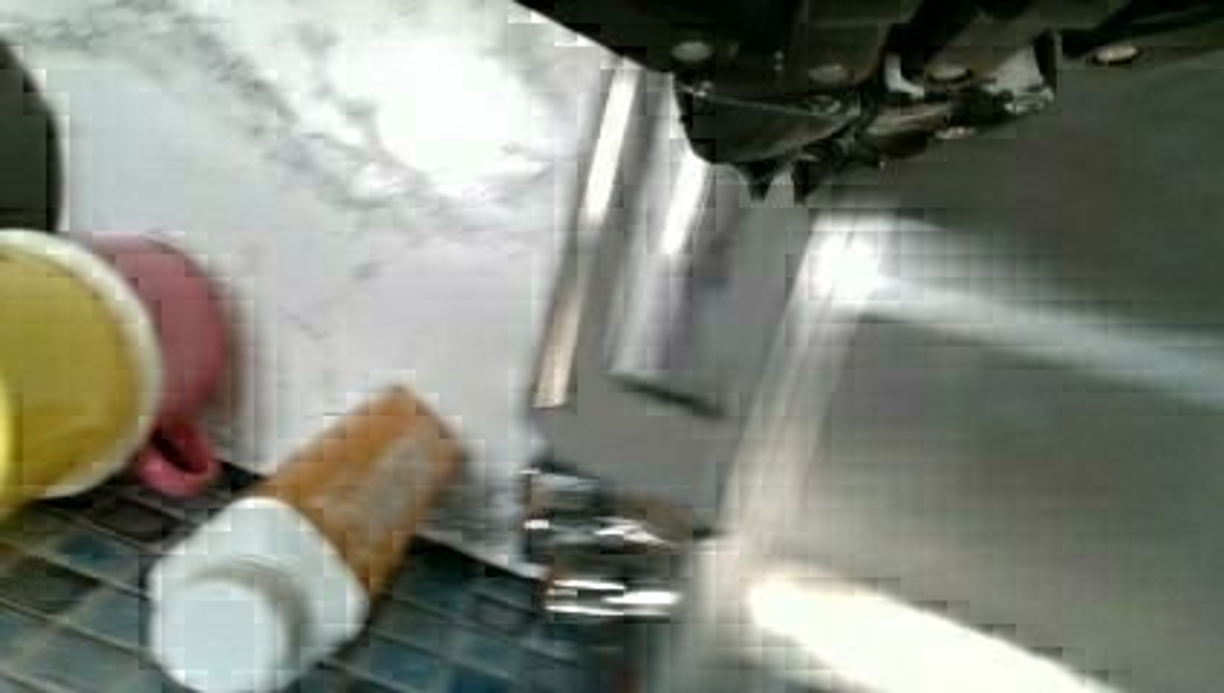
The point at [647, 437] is 216 millimeters above the counter.
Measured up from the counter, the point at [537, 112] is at 0 millimeters.
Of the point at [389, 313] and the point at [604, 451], the point at [604, 451] is higher.
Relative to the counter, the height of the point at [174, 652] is 207 millimeters.
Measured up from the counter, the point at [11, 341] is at 135 millimeters.
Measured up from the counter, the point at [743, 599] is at 210 millimeters.
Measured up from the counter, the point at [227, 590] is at 206 millimeters.
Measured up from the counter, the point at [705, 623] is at 209 millimeters.
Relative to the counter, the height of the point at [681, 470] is 214 millimeters.
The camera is 439 millimeters above the counter.
